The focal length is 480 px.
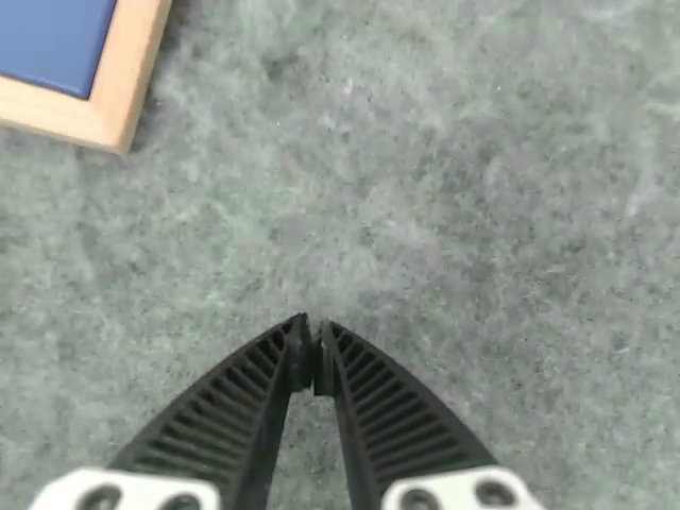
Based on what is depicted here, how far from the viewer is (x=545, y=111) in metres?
0.150

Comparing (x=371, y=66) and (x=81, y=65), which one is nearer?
(x=81, y=65)

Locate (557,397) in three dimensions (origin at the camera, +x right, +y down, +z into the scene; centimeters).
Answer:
(6.3, 4.4, 14.7)

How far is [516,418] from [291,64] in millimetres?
123

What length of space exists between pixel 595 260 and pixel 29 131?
16.3 centimetres

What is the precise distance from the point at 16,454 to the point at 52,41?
10.2 centimetres

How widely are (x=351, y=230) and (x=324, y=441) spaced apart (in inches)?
2.34

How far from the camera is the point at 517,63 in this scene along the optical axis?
14.9 centimetres

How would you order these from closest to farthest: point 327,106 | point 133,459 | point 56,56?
point 133,459, point 56,56, point 327,106

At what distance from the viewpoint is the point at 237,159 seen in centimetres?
13.2

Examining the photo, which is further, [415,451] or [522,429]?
[522,429]

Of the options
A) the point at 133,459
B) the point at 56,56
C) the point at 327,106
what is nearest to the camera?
the point at 133,459

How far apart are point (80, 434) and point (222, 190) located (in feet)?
0.238

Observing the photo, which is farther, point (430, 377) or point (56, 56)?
point (430, 377)

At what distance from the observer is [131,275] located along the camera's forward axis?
126 millimetres

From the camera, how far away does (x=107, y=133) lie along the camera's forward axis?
118mm

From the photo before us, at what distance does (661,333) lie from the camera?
6.09 inches

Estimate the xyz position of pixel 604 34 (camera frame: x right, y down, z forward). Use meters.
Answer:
(0.082, -0.071, 0.154)

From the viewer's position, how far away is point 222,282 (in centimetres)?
13.0

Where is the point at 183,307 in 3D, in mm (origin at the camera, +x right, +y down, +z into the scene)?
(-45, 14, 128)

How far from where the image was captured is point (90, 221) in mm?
125

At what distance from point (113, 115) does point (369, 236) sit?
0.073 metres

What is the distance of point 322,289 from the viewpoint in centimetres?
13.5
